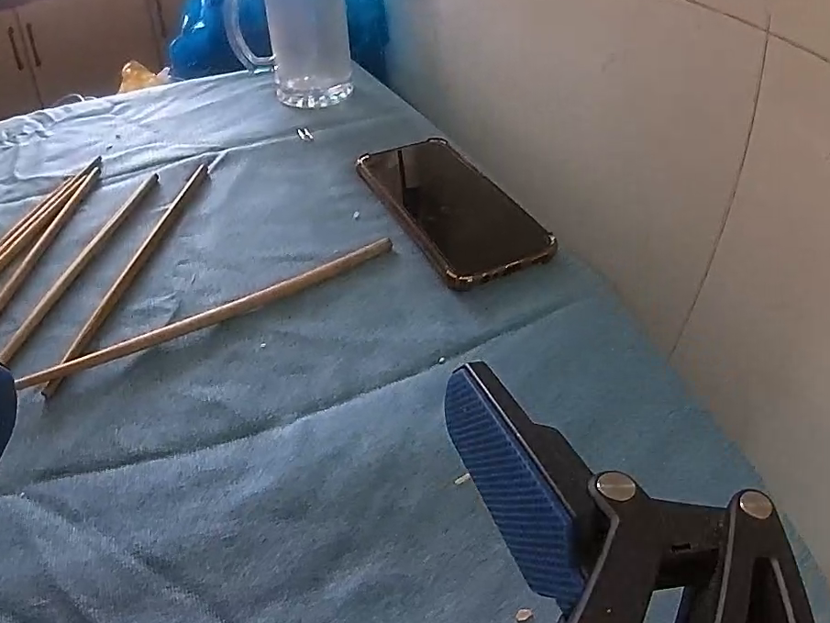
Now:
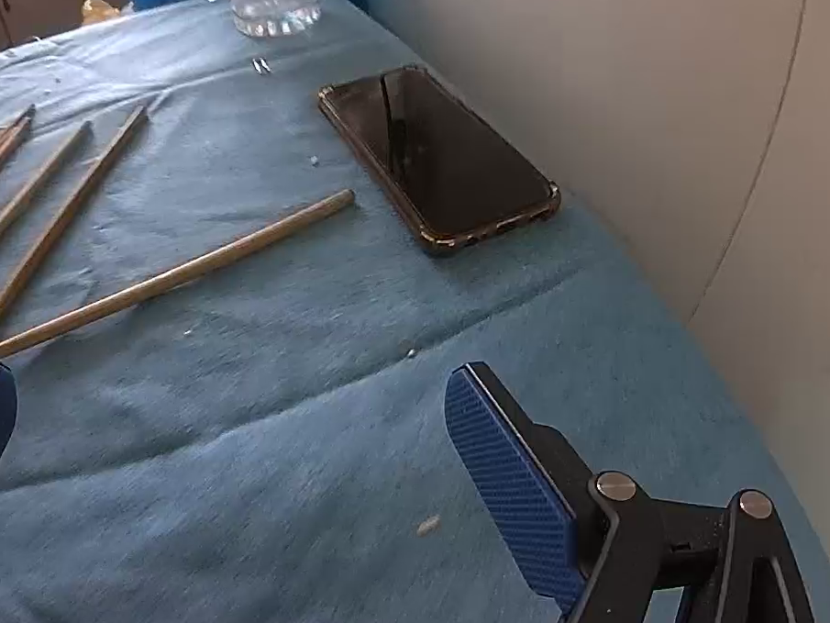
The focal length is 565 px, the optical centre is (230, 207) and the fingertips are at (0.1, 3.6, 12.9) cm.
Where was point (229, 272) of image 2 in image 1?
[292, 300]
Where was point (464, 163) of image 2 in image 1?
[478, 219]
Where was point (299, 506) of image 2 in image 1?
[364, 467]
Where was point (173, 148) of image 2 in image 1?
[234, 201]
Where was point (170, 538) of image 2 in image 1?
[262, 495]
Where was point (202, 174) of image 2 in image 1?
[261, 224]
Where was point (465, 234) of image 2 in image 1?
[480, 273]
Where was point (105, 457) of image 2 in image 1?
[201, 439]
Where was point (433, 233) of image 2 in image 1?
[455, 271]
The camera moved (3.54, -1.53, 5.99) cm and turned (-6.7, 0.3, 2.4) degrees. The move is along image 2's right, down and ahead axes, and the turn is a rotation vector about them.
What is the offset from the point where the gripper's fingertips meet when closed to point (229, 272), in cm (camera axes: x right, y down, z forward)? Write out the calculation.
Match in image 1: (292, 300)
Lens distortion: small
Without the rotation = (292, 300) rotated by (6.7, -0.3, -2.4) degrees = (291, 231)
Disparity in x = 291 − 229 = 62 px
Pixels from centre = 291 − 230 = 61 px
Depth = (focal length × move right − pixels from centre × move ahead) ÷ disparity = (565 × 3.54 − 61 × 5.99) ÷ 62 = (2000.1 − 365.39) ÷ 62 = 1634.71 ÷ 62 = 26.4 cm
Right of the camera = (x − centre x) × depth ÷ focal length = (229 − 230) × 26.4 ÷ 565 = 0.0 cm
Down from the camera = (y − centre y) × depth ÷ focal length = (272 − 207) × 26.4 ÷ 565 = 3.0 cm
From the fingertips = (right, down, depth) − fingertips = (0.0, 3.0, 26.4) − (0.1, 3.6, 12.9) = (-0.1, -0.6, 13.5) cm
Between the fingers? no
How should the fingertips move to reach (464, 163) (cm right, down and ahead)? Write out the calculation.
Match in image 1: (478, 219)
Lens distortion: too large to triangulate
Depth ≈ 27.4 cm
Right of the camera ≈ 12.1 cm
Down from the camera ≈ -2.2 cm
From the fingertips = (right, down, depth) − fingertips = (12.1, -2.2, 27.4) − (0.1, 3.6, 12.9) = (12.0, -5.8, 14.5) cm
Between the fingers? no
